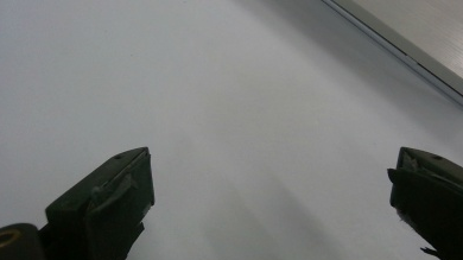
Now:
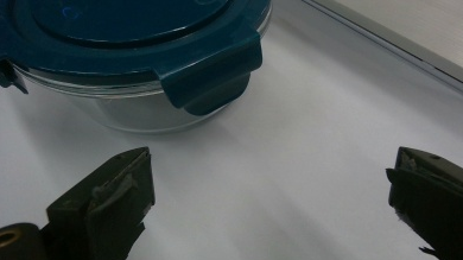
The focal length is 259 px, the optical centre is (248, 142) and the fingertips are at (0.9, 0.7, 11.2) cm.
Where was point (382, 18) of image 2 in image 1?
[372, 6]
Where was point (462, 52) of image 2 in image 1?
[445, 50]
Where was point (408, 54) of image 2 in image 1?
[394, 46]
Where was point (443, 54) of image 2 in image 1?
[428, 50]
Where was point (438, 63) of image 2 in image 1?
[422, 59]
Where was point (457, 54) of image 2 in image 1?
[441, 51]
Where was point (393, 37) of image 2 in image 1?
[380, 27]
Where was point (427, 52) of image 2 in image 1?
[414, 48]
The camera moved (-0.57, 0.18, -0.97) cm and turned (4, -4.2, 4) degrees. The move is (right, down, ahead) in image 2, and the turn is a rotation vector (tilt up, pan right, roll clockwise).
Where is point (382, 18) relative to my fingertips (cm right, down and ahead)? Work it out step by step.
Same point in image 1: (372, 6)
Lens distortion: small
With the camera's turn undone = (372, 6) rotated by (-4, 4.2, -4) degrees = (382, 15)
Disparity in y = 15 - 18 = -3 px, too small to triangulate
Depth by eye ≈ 21.8 cm
Right of the camera = (x - centre x) · depth / focal length = (382 - 248) · 21.8 / 259 = 11.3 cm
Down from the camera = (y - centre y) · depth / focal length = (18 - 142) · 21.8 / 259 = -10.4 cm
Offset = (right, down, depth) - fingertips = (11.3, -10.4, 21.8) - (0.9, 0.7, 11.2) = (10.4, -11.1, 10.6) cm
Is that point where the fingertips would close? no
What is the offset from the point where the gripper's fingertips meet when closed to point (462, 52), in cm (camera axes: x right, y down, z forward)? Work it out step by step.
Same point in image 1: (445, 50)
Lens distortion: small
With the camera's turn undone = (445, 50) rotated by (-4, 4.2, -4) degrees = (465, 51)
Disparity in x = 465 - 462 = 3 px, too small to triangulate
Depth by eye ≈ 19.5 cm
Right of the camera ≈ 16.3 cm
Down from the camera ≈ -6.8 cm
Offset = (right, down, depth) - fingertips = (16.3, -6.8, 19.5) - (0.9, 0.7, 11.2) = (15.4, -7.5, 8.3) cm
Is that point where the fingertips would close? no
